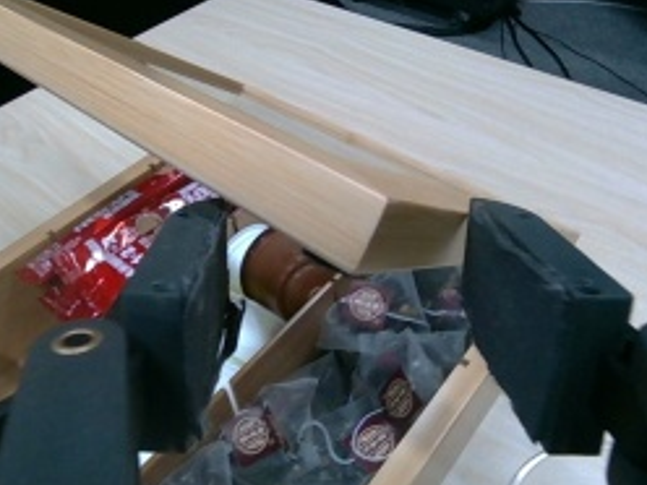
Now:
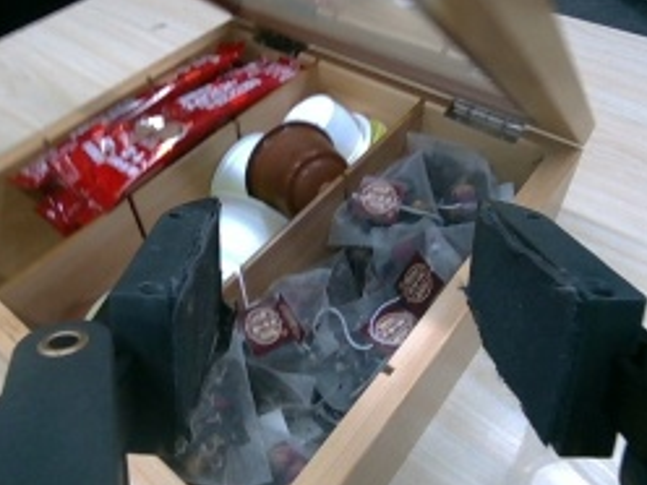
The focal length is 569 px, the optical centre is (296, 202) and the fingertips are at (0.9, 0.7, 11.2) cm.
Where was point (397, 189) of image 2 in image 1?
[384, 295]
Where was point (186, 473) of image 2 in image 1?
out of view
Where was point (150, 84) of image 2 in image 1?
[151, 173]
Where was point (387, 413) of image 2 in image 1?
out of view
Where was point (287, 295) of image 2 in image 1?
[274, 405]
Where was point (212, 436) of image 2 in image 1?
out of view
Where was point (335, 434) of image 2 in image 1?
out of view
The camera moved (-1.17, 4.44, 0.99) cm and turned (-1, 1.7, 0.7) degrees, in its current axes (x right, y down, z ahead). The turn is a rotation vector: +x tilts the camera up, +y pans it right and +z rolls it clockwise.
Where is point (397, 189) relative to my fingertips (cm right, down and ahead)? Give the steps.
In image 1: (384, 295)
Lens distortion: small
Without the rotation = (384, 295) rotated by (1, -1.7, -0.7) degrees = (368, 283)
Disparity in y = 283 - 189 = 94 px
Pixels from centre = 283 - 202 = 81 px
Depth = (focal length * move down - pixels from centre * move ahead) / disparity = (569 * 4.44 - 81 * 0.99) / 94 = (2526.36 - 80.19) / 94 = 2446.17 / 94 = 26.0 cm
Right of the camera = (x - centre x) * depth / focal length = (397 - 296) * 26.0 / 569 = 4.6 cm
Down from the camera = (y - centre y) * depth / focal length = (189 - 202) * 26.0 / 569 = -0.6 cm
From the fingertips = (right, down, depth) - fingertips = (4.6, -0.6, 26.0) - (0.9, 0.7, 11.2) = (3.7, -1.3, 14.8) cm
Between the fingers? no
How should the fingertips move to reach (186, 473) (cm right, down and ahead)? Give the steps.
In image 1: out of view, so can't triangulate
Estimated depth ~ 18.8 cm
Right of the camera = (x - centre x) * depth / focal length = (186 - 296) * 18.8 / 569 = -3.6 cm
Down from the camera = (y - centre y) * depth / focal length = (473 - 202) * 18.8 / 569 = 9.0 cm
From the fingertips = (right, down, depth) - fingertips = (-3.6, 9.0, 18.8) - (0.9, 0.7, 11.2) = (-4.5, 8.3, 7.6) cm
Between the fingers? no
